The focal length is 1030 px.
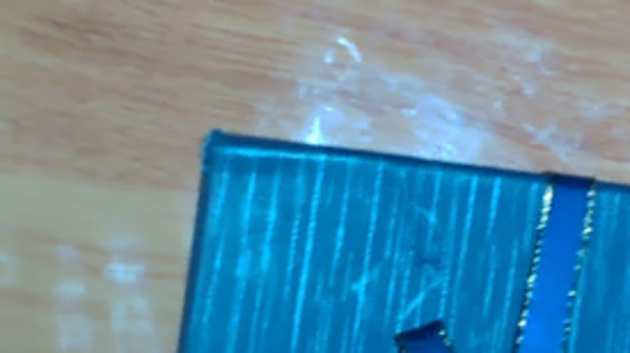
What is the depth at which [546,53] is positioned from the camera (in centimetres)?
29.9

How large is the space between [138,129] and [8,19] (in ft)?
0.164

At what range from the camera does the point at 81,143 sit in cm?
29.9

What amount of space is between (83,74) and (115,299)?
65 millimetres

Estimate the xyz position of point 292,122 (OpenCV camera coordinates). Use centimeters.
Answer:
(-0.7, -1.5, 29.8)

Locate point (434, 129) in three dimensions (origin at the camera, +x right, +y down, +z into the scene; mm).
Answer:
(34, -13, 296)

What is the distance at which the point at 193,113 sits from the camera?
29.9 cm

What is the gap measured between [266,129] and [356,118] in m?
0.026

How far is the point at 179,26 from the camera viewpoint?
0.996 ft

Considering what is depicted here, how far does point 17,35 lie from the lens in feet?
0.999

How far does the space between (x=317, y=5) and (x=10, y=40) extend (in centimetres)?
8.9

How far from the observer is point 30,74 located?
302mm

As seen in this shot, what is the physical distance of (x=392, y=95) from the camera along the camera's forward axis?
29.8 cm

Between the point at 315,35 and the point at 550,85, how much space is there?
69mm

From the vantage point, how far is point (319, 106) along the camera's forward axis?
0.979ft

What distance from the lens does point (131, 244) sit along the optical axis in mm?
293

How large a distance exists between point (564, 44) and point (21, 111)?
15.6 cm

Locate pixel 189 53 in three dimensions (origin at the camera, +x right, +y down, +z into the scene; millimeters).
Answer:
(-36, -35, 302)
